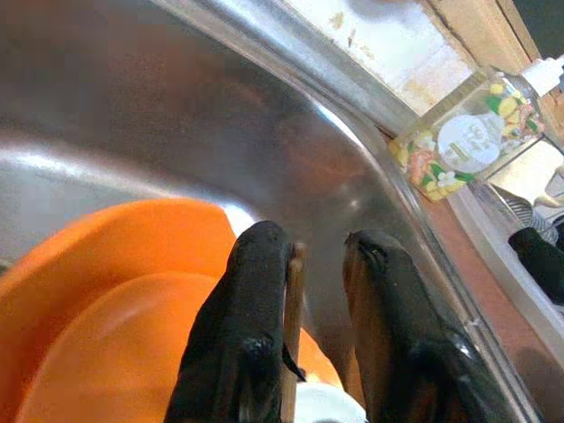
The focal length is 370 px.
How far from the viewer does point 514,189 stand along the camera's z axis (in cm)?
46.3

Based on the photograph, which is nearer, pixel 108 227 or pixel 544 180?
pixel 108 227

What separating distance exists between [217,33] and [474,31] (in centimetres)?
31.6

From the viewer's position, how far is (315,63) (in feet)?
1.082

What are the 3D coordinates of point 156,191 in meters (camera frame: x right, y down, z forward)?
(-0.102, -0.016, 0.298)

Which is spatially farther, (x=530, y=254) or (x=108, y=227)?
(x=530, y=254)

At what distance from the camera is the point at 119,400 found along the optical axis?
180 mm

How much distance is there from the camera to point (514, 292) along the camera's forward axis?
0.372m

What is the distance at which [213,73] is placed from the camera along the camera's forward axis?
0.839 ft

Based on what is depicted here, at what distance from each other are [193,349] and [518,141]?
0.378m

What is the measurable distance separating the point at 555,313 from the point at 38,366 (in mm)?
430

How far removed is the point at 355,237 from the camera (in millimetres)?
90

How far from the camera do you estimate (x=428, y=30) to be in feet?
1.254

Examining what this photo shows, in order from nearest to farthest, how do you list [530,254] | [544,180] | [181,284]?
[181,284]
[530,254]
[544,180]

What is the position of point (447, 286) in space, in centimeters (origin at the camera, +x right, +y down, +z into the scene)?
(12.8, 5.8, 28.1)

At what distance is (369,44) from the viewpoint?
37.4 centimetres

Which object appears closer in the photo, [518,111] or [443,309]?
[443,309]

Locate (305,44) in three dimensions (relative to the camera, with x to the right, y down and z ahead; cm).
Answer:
(2.1, -14.9, 32.6)

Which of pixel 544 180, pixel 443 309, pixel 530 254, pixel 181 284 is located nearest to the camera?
pixel 443 309

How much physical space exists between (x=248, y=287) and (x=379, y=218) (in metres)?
0.270

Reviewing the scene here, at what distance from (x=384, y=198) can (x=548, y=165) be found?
11.09 inches

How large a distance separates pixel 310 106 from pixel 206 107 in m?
0.084

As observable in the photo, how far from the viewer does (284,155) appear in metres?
0.320
